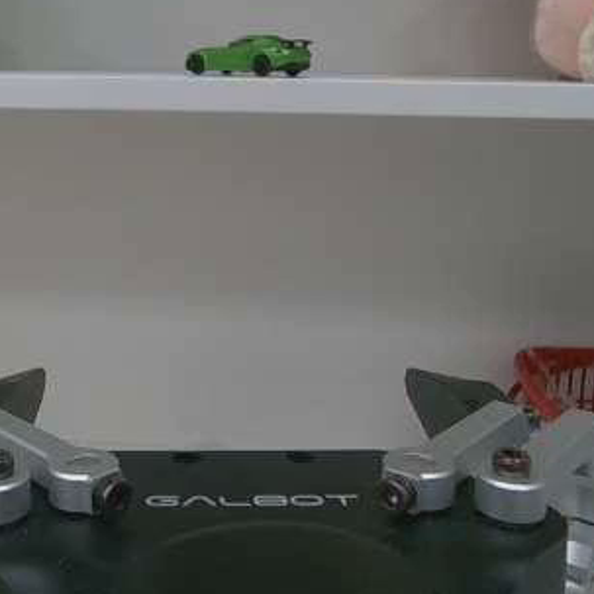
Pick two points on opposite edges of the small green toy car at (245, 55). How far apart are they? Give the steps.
True span ≈ 7.7 cm
Edges: (189, 54), (310, 57)
Apparent span = √((310 - 189)² + (57 - 54)²) = 121 px
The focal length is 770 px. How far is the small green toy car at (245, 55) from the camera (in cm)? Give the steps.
Distance from the camera = focal length × true span / apparent span = 770 × 7.7 / 121 = 49.0 cm
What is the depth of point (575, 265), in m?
0.66
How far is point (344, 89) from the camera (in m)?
0.41
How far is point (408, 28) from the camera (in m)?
0.63
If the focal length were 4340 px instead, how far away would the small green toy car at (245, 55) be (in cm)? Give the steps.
Distance from the camera = focal length × true span / apparent span = 4340 × 7.7 / 121 = 276.2 cm
